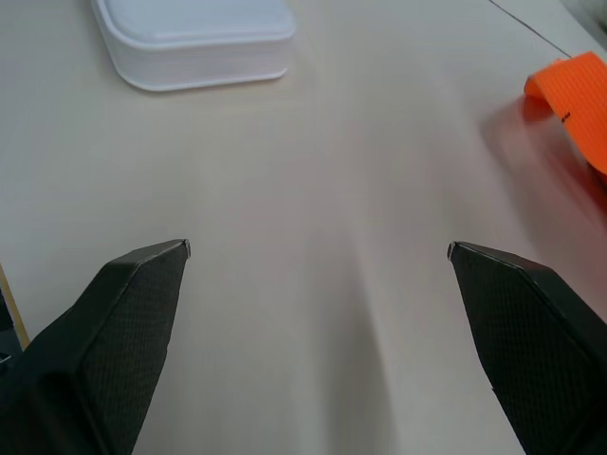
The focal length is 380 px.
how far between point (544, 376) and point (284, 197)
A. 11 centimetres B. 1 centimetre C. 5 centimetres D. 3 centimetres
A

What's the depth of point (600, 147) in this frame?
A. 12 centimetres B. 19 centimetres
B

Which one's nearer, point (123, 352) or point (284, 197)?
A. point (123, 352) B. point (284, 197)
A

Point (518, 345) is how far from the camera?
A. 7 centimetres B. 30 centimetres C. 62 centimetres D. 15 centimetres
A

